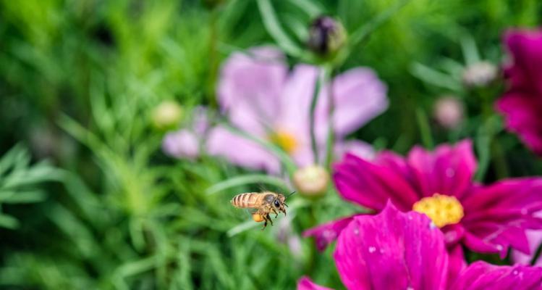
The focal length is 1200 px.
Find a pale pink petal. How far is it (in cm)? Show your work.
Pixel: (252, 88)
Edges: (244, 129), (261, 47)
Size in the image = sqrt((261 - 244)^2 + (129 - 47)^2) = 84 px
True size: about 3.1 cm
Distance from the camera = focal length * true size / size in the image = 1200 * 3.1 / 84 = 44.3 cm
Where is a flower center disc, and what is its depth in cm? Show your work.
Pixel: (441, 209)
Edges: (414, 204), (464, 214)
Size in the image = sqrt((464 - 414)^2 + (214 - 204)^2) = 51 px
True size: about 1.3 cm
Distance from the camera = focal length * true size / size in the image = 1200 * 1.3 / 51 = 30.6 cm
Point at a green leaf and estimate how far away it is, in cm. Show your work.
Pixel: (247, 181)
Edges: (207, 188), (283, 180)
Size in the image = sqrt((283 - 207)^2 + (188 - 180)^2) = 76 px
True size: about 2.1 cm
Distance from the camera = focal length * true size / size in the image = 1200 * 2.1 / 76 = 33.2 cm
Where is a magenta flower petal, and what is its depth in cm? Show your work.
Pixel: (373, 184)
Edges: (335, 171), (417, 200)
Size in the image = sqrt((417 - 335)^2 + (200 - 171)^2) = 87 px
True size: about 2.2 cm
Distance from the camera = focal length * true size / size in the image = 1200 * 2.2 / 87 = 30.3 cm
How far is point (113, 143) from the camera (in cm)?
41.5
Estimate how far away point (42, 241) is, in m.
0.437
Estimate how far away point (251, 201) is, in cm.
28.9
